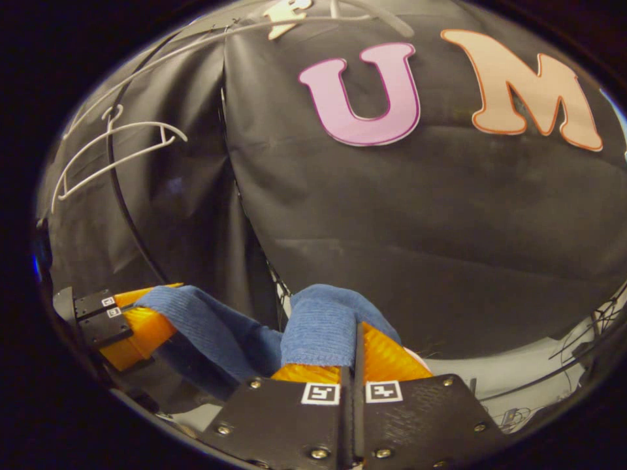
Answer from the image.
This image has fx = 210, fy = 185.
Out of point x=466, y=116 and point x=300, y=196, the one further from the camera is point x=300, y=196.
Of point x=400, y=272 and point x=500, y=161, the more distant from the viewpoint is point x=400, y=272.
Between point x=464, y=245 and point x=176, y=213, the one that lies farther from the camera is point x=176, y=213.
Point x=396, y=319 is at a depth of 580 millimeters.
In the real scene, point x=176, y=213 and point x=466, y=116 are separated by 761 millimeters, point to point.
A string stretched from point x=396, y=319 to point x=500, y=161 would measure 583 millimeters.
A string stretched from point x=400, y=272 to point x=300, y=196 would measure 356 millimeters.
